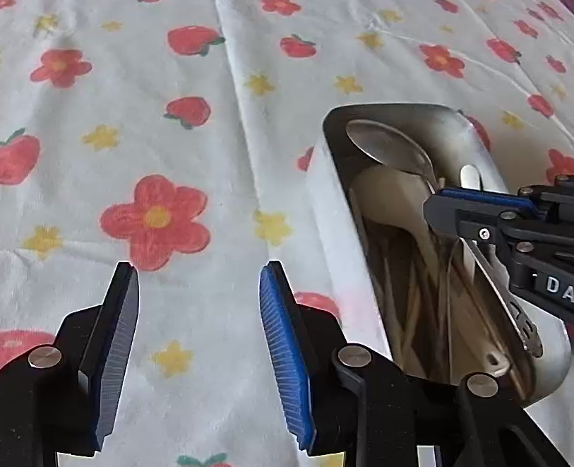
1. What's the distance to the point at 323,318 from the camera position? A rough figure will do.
99 millimeters
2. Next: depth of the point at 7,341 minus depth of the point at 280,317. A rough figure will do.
109 millimeters
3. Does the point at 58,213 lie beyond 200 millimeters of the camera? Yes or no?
Yes
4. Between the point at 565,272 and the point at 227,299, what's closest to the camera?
The point at 565,272
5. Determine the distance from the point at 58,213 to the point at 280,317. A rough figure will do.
216 millimeters
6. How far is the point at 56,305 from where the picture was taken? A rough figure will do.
226 millimeters
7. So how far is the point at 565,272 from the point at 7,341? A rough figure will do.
271 millimeters
